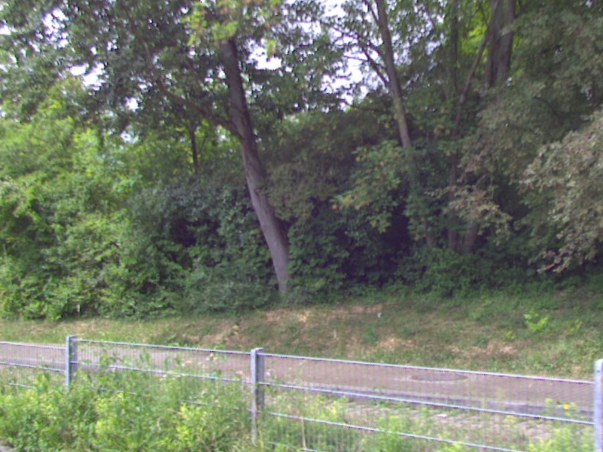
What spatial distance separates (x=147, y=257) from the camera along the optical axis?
1951cm

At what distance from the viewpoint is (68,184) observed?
21494mm

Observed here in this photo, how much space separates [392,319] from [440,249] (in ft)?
6.37

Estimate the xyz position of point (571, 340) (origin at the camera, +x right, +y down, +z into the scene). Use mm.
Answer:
(3958, 1621, 11221)

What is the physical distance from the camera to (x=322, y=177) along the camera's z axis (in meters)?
15.9

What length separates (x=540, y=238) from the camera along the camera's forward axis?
1524 cm

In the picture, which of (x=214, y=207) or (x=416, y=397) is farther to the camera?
(x=214, y=207)

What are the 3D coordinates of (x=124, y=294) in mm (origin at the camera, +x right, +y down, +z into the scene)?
(-4374, 1651, 19639)

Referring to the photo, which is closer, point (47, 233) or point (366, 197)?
point (366, 197)

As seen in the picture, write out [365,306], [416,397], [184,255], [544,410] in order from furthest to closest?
[184,255]
[365,306]
[416,397]
[544,410]

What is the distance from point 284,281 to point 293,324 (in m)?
1.81

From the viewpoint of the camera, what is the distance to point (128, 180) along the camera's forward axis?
65.1 ft

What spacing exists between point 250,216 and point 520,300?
650cm

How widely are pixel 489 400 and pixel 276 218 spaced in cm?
905

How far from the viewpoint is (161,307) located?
18823 millimetres

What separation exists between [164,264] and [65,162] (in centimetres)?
600

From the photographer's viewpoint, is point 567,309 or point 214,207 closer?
point 567,309

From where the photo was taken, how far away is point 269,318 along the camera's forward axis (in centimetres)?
1607

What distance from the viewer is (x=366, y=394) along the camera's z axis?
9.54 m

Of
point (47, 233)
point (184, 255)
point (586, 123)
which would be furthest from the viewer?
point (47, 233)

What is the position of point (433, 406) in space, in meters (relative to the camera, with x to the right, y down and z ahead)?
(1.50, 2.00, 8.78)

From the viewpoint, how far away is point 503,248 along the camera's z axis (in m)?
15.0

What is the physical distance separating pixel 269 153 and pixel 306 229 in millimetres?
2324
